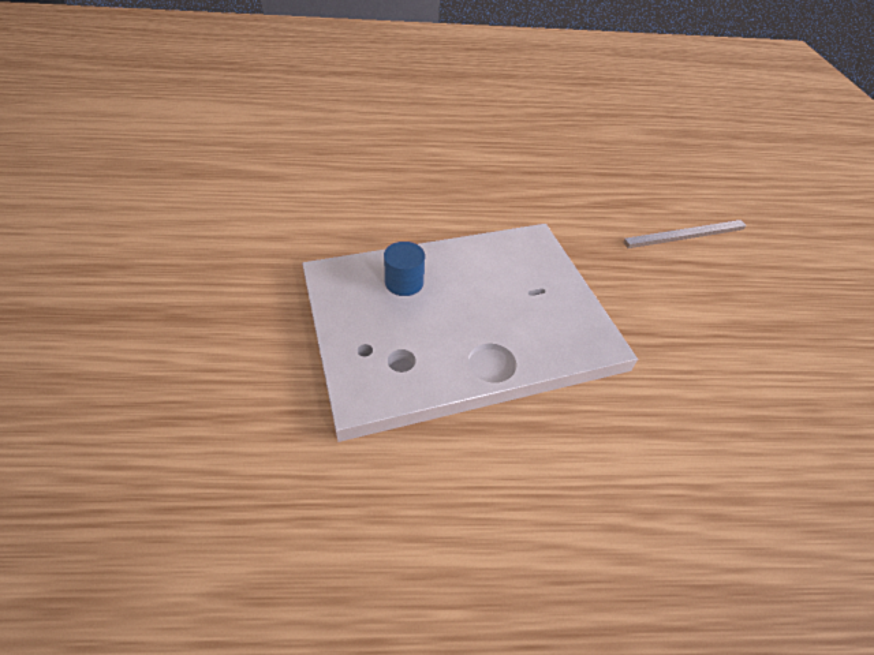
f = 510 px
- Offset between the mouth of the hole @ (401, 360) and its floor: 1.2 cm
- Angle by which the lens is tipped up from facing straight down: 40 deg
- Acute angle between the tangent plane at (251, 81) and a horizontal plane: 0 deg
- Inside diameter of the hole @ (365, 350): 1.1 cm
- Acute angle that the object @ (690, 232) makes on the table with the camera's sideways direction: 16 deg
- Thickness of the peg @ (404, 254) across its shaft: 3.0 cm
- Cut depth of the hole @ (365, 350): 1.2 cm
